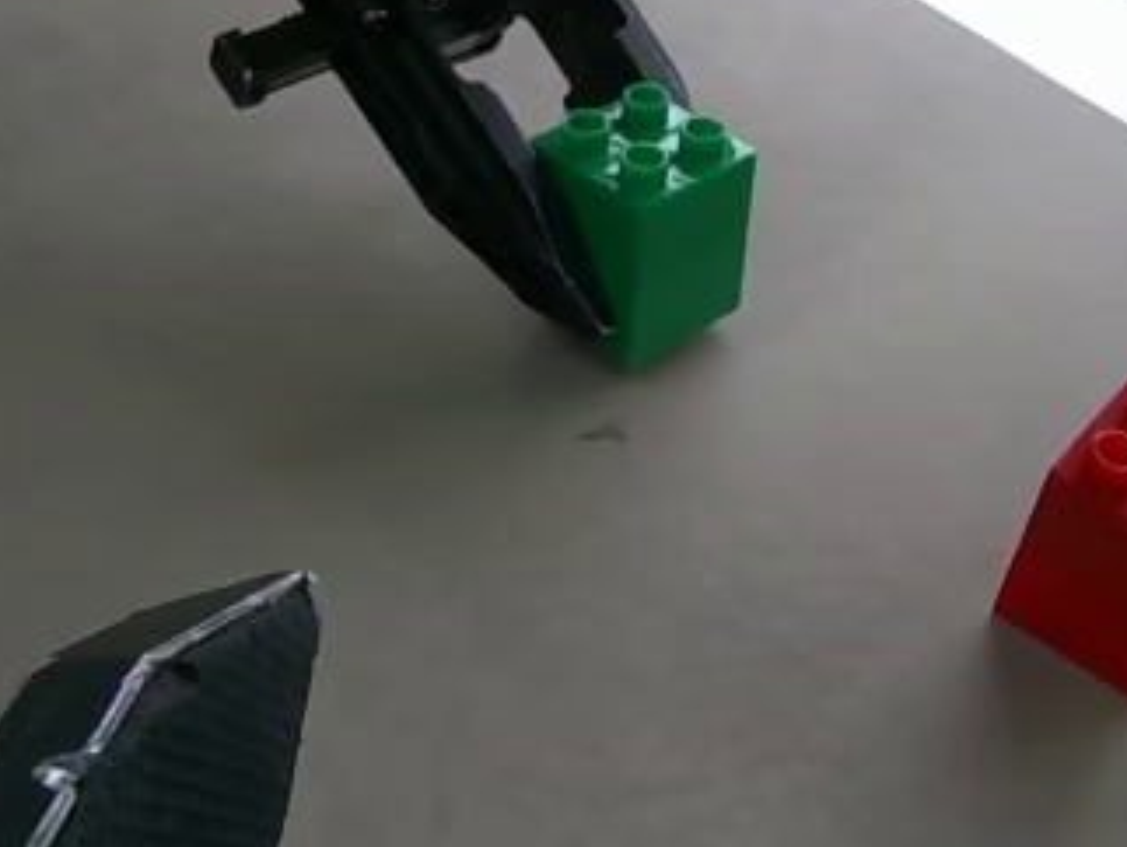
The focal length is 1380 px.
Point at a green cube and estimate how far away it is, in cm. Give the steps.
Pixel: (652, 176)
Endpoints: (625, 92), (707, 327)
Size in the image = √((707 - 625)² + (327 - 92)²) = 249 px
Actual size ≈ 4.8 cm
Depth = focal length × actual size / size in the image = 1380 × 4.8 / 249 = 26.6 cm
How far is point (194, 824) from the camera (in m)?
0.079
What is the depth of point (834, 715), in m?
0.218
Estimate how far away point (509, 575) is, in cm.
23.2
